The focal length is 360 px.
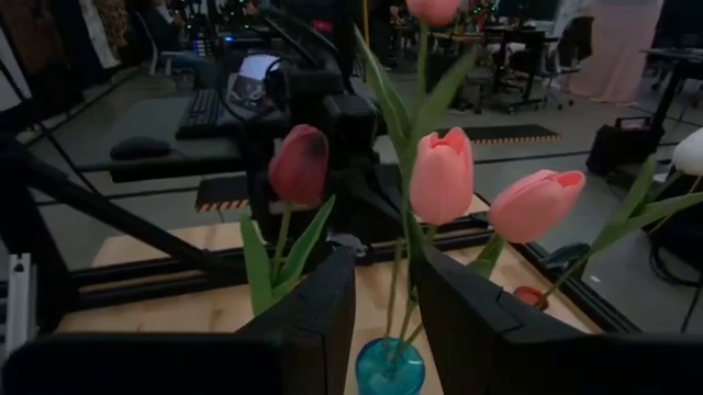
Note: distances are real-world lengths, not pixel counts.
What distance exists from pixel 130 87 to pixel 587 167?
534.8 cm

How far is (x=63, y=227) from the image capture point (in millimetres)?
2113

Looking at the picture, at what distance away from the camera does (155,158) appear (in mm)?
803

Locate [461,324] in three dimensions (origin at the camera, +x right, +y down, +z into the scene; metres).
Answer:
(0.022, 0.025, 0.072)

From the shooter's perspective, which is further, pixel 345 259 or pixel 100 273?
pixel 100 273

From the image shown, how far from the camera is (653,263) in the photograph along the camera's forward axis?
190.8 cm

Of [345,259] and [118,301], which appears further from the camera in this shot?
[118,301]

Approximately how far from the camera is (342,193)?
293 millimetres

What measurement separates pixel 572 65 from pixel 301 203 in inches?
205.13

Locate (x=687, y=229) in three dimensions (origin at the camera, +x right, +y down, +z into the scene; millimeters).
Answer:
(1751, 164, 1862)

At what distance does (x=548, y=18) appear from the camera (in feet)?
13.256

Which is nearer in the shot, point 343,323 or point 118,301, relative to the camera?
point 343,323

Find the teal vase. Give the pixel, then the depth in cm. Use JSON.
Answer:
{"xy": [391, 368], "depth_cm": 33.8}

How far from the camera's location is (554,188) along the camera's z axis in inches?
6.26

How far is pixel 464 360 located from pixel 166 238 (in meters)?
0.502

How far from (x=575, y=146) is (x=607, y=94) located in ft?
6.132

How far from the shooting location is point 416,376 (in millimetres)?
342

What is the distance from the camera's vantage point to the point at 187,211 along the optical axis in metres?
2.255
